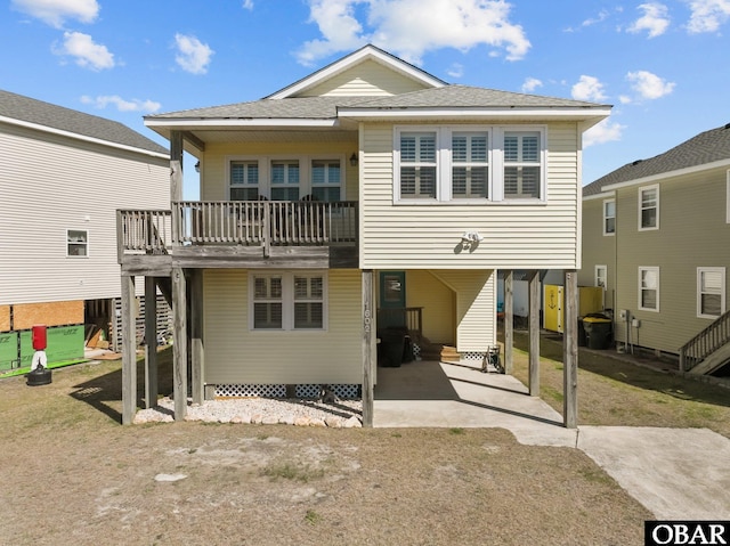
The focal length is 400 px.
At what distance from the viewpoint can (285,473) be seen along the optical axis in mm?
6059

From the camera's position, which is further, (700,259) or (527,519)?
(700,259)

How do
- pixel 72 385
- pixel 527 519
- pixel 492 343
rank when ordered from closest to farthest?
1. pixel 527 519
2. pixel 72 385
3. pixel 492 343

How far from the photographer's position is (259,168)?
9.80 metres

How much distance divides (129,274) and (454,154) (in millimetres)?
7045

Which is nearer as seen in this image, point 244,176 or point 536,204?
point 536,204

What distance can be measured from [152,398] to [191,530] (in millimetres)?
5042

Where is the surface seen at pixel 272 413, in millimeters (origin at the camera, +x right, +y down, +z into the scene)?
(-1993, 3008, 8672)

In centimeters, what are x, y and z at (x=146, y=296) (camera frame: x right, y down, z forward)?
(-475, 52, 880)

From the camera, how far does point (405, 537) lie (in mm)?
4562

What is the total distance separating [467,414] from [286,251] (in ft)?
16.8

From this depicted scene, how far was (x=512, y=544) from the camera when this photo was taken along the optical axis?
4445mm

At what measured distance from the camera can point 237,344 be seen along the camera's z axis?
977cm

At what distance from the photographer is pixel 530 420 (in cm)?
823

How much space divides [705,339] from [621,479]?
885cm

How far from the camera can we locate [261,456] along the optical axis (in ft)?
21.9

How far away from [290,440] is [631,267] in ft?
47.1

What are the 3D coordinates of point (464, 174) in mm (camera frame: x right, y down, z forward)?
(1976, -1942, 8008)

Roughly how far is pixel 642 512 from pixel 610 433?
273 centimetres

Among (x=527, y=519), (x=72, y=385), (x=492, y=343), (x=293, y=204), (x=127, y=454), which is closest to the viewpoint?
(x=527, y=519)

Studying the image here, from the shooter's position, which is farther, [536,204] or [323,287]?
[323,287]

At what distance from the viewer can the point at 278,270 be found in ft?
31.9

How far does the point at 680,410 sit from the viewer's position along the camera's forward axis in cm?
877
